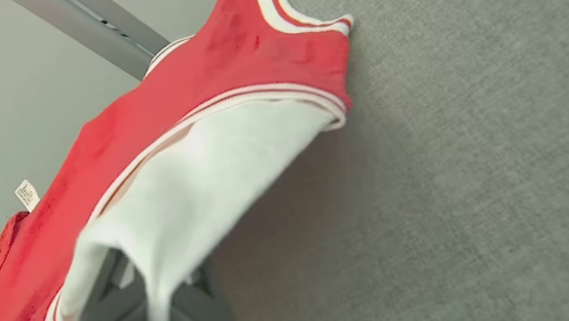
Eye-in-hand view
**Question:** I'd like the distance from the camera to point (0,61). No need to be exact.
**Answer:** 0.63 metres

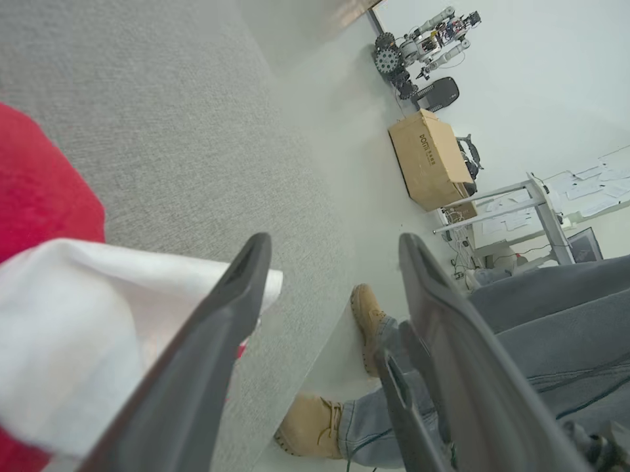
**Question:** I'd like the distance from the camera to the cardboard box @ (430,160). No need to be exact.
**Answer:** 2.04 metres

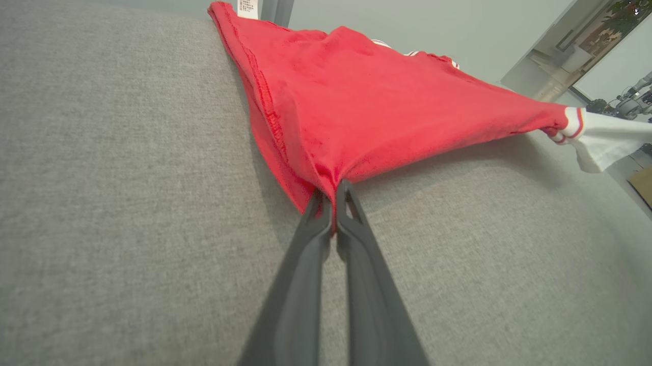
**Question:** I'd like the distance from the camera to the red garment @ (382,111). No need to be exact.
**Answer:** 0.21 metres

